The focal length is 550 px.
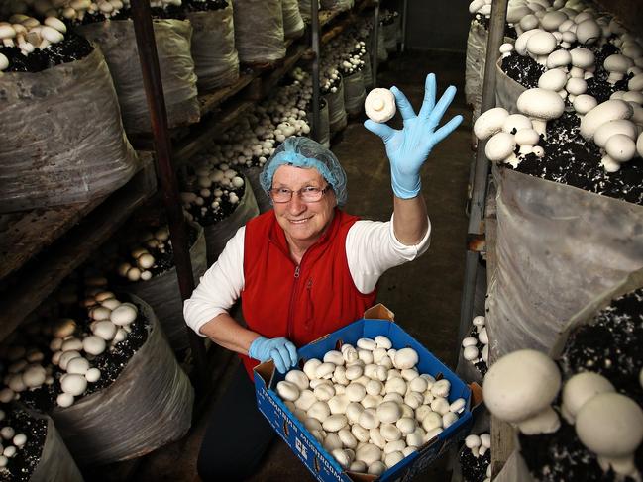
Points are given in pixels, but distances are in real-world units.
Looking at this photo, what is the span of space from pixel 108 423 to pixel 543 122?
1.63 m

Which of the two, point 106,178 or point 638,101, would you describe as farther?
point 106,178

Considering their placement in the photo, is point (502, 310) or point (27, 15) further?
point (27, 15)

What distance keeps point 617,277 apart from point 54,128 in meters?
1.50

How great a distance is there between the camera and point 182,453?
2.40 meters

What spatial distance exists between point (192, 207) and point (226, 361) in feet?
2.75

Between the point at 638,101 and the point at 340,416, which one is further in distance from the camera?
the point at 340,416

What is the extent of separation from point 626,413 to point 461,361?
1.41 metres

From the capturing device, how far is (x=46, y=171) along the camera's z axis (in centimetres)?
165

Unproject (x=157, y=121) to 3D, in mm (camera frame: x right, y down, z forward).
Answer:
(-602, -439, 2010)

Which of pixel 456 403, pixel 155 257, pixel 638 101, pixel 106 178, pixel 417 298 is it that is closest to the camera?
pixel 638 101

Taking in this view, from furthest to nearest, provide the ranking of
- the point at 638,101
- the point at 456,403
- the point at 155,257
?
the point at 155,257 → the point at 456,403 → the point at 638,101

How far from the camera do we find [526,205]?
3.09 feet

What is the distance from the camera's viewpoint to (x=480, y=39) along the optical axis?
3189mm

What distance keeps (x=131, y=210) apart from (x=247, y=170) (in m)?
1.65

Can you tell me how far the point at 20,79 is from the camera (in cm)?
150

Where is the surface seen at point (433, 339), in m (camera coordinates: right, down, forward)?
(0.61, 0.54, 2.99)

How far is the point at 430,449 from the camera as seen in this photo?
1350mm

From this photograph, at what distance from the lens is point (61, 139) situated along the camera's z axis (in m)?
1.64

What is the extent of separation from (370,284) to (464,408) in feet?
1.67

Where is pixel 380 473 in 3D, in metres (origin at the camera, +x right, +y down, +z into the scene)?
(0.15, 0.58, 1.37)

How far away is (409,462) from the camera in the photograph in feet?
4.22

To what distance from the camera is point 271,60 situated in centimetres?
325
